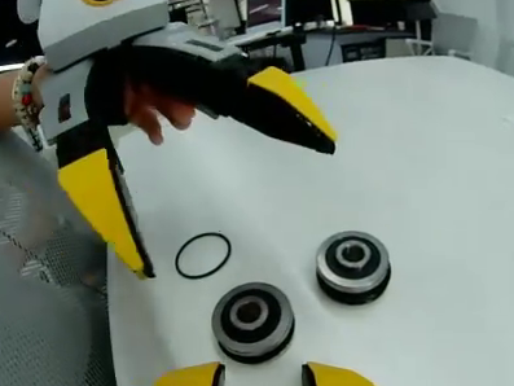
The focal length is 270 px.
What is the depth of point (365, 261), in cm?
13.9
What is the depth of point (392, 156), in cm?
24.6
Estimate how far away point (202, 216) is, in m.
0.229
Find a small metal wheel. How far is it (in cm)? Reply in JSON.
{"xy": [253, 320], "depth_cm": 13.1}
